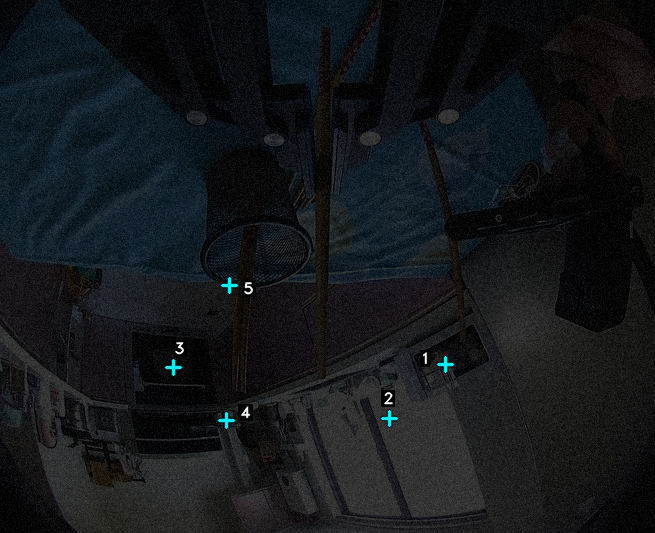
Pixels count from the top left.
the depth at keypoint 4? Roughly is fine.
2.0 m
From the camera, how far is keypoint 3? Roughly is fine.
1.7 m
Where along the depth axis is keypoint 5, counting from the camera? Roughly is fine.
0.2 m
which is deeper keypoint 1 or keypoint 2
keypoint 2
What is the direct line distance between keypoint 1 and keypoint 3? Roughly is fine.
2.1 m
